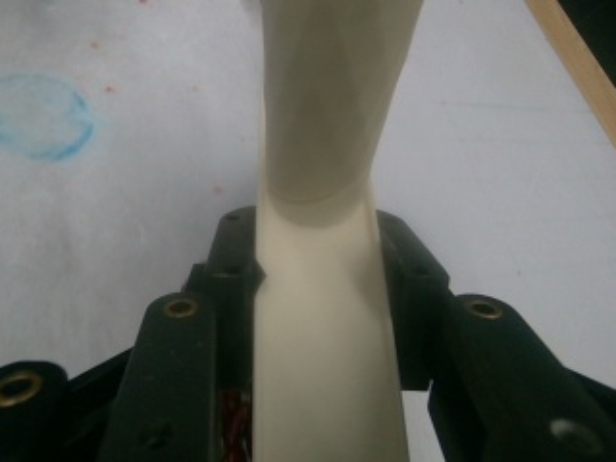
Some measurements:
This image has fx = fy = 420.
Depth of the spot at pixel (299, 158) from the viewer?
A. 7.1 inches
B. 3.6 inches
=> B. 3.6 inches
Can you tell me which is farther away, the spot at pixel (176, 337) or the spot at pixel (135, 124)?
A. the spot at pixel (135, 124)
B. the spot at pixel (176, 337)
=> A. the spot at pixel (135, 124)
Can you measure the spot at pixel (299, 158) to the spot at pixel (176, 337)?
A. 1.3 inches
B. 0.6 inches
C. 0.9 inches
D. 1.8 inches
=> D. 1.8 inches
How much distance lies between the spot at pixel (135, 124) and the spot at pixel (295, 220), point to point?
A. 7.2 inches
B. 5.0 inches
C. 10.2 inches
D. 3.5 inches
=> B. 5.0 inches
